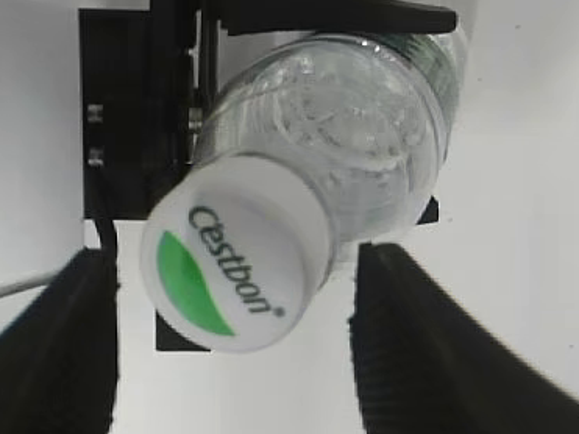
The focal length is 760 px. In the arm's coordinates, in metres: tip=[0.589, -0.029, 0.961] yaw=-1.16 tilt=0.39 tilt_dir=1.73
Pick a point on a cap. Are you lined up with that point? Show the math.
Cap: at (236, 252)
Going straight down, the gripper lands at: (244, 290)
Error right in the image ≈ -0.001 m
Error up in the image ≈ 0.007 m
Image right, in the arm's axes = (cos(yaw), sin(yaw)) = (cos(-1.16), sin(-1.16)) = (0.399, -0.917)
Image up, in the arm's axes = (-sin(yaw), cos(yaw)) = (0.917, 0.399)
Move = error right × image right + error up × image up = -0.001 × (0.399, -0.917) + 0.007 × (0.917, 0.399) = (0.006, 0.004) m
Target = tip + move = (0.589, -0.029) + (0.006, 0.004) = (0.595, -0.025) m
Distance to move = √(0.006² + 0.004²) = 0.007 m
Lined up (within 0.02 m)? 0.007 < 0.02, so yes
